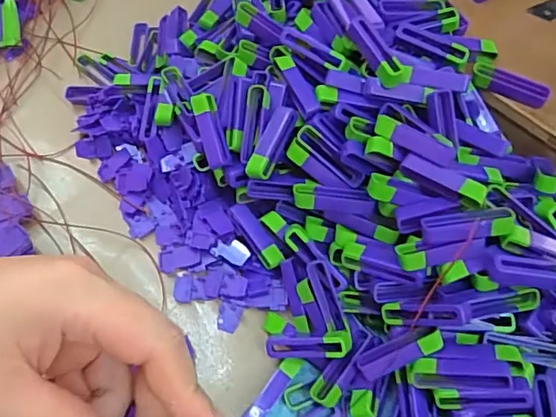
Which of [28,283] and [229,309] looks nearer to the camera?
[28,283]

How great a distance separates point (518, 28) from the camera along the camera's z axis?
1.138 ft

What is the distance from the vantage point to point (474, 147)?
11.79 inches

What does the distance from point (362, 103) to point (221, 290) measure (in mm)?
140

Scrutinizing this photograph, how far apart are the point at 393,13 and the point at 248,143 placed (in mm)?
125

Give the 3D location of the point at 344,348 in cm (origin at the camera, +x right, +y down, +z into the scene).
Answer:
(3.5, 7.4, 28.2)

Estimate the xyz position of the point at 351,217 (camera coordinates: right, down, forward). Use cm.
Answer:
(4.2, 0.5, 29.7)

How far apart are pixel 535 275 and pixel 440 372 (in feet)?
0.223

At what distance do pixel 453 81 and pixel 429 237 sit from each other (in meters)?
0.094

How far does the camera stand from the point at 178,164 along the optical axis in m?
0.331

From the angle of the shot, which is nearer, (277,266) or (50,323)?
(50,323)

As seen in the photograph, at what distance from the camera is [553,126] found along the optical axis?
309mm

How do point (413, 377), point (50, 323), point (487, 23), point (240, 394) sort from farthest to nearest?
1. point (487, 23)
2. point (240, 394)
3. point (413, 377)
4. point (50, 323)

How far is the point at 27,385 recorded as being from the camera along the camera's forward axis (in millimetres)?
185

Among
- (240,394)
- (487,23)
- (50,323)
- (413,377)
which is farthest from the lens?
(487,23)

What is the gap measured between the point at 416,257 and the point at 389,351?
52 mm

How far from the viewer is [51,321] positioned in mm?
183

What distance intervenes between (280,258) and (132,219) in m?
0.102

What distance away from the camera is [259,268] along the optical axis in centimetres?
32.0

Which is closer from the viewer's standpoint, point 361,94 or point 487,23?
point 361,94

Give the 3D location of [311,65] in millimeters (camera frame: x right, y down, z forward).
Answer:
(21, -90, 316)

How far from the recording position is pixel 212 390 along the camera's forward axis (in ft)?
0.994

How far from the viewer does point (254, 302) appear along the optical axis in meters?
0.316
